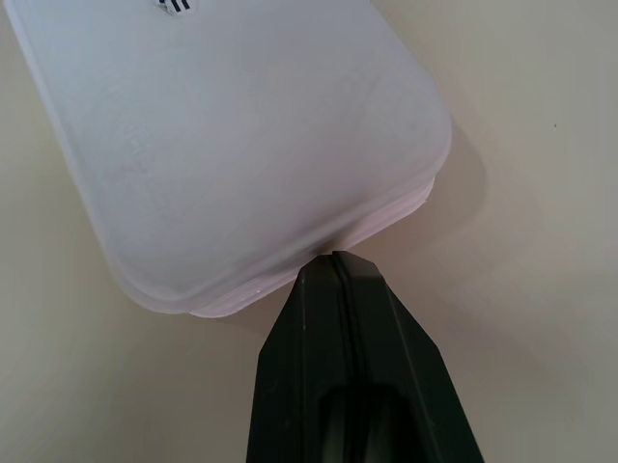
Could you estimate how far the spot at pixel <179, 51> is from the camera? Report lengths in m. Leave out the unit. 0.09
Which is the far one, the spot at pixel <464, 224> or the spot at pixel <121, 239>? spot at pixel <464, 224>
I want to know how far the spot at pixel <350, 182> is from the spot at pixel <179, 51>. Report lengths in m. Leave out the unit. 0.05
